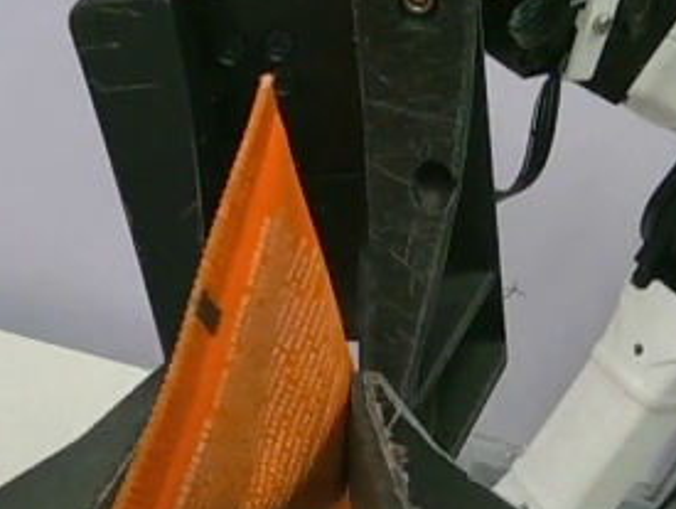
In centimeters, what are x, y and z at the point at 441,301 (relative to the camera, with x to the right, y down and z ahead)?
(2.2, 1.0, 21.3)

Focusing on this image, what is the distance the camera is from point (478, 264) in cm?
21.9

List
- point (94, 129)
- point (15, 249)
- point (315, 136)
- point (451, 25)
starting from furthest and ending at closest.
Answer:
point (15, 249) > point (94, 129) > point (315, 136) > point (451, 25)

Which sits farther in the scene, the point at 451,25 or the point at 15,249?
the point at 15,249

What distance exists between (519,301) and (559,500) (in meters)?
0.320

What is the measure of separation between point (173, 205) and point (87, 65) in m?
0.032

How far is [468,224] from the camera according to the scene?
0.701ft

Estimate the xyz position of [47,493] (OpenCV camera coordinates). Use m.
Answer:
(-0.028, 0.023, 0.091)

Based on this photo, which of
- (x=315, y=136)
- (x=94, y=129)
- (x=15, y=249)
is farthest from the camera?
(x=15, y=249)

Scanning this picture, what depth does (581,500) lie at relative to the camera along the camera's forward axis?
1.856ft

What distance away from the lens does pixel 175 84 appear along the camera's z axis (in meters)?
0.189

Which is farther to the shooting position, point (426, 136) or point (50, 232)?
point (50, 232)

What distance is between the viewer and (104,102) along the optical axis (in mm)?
193

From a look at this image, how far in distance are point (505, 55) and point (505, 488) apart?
1.200 ft

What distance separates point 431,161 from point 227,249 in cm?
9.0

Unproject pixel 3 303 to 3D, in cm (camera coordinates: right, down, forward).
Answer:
(-30.3, 4.5, 86.6)

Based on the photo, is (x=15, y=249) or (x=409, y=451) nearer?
(x=409, y=451)

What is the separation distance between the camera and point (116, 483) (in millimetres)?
95

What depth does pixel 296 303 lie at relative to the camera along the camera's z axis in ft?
0.373

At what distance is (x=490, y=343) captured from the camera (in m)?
0.231

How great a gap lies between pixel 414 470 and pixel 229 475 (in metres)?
0.021

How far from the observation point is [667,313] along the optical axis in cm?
52.1

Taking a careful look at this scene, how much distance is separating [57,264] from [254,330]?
78.0 centimetres
